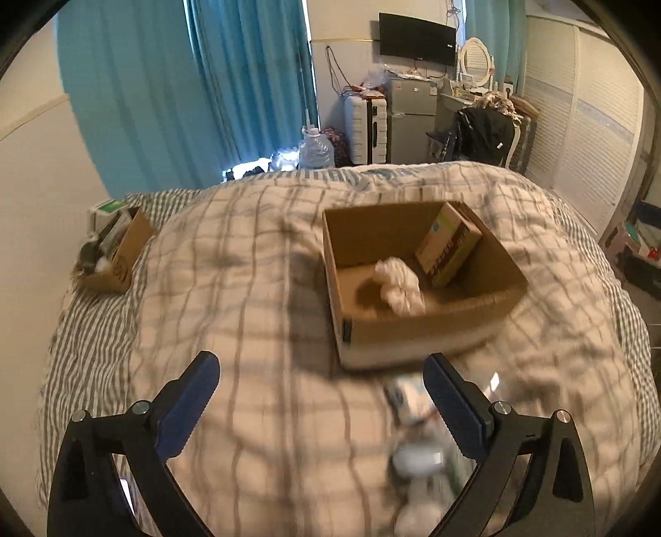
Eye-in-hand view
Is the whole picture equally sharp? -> No, the small items on the bed between the gripper's jaws look blurry.
How far apart, point to point, are the open cardboard box seen at <430, 326> and the small fridge seen at <413, 120>? -> 204.7 centimeters
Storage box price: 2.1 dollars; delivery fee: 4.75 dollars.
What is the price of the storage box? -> 2.1 dollars
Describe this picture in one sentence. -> A gripper's two dark jaws reach over a bed with a checked cover, where an open cardboard box and some small items lie, with a screen and other furnishings at the back of the room.
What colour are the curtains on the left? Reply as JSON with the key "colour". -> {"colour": "blue"}
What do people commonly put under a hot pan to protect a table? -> A trivet or heatproof mat
